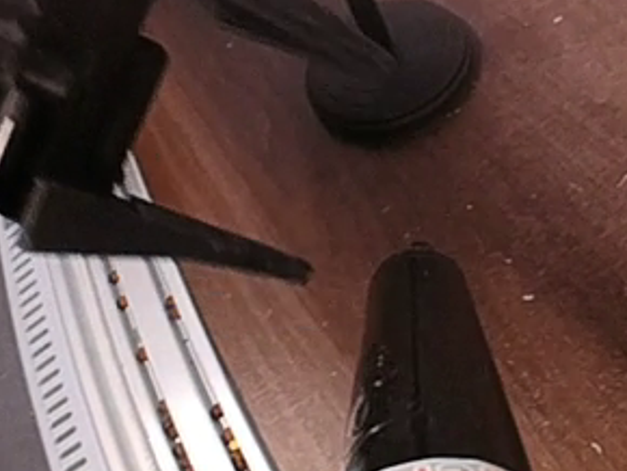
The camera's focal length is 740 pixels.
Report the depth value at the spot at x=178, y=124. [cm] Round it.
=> It's roughly 52 cm from the lens.
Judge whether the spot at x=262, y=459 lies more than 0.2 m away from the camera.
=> Yes
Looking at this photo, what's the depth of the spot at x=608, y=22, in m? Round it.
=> Estimated at 0.42 m.
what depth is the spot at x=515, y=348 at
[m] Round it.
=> Approximately 0.35 m.
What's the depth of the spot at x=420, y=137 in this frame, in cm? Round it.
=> Roughly 43 cm.
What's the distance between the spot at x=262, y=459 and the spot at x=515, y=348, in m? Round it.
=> It comes to 0.14 m.
